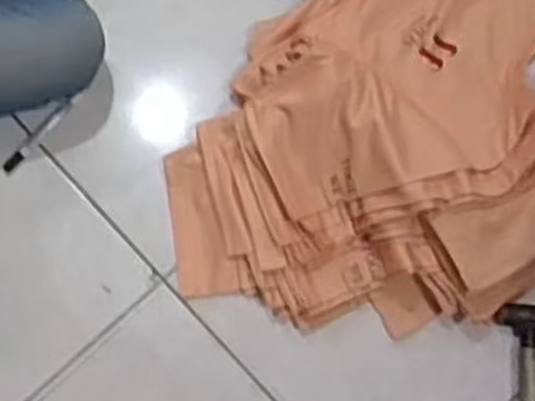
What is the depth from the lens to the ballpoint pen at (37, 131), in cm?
115.0
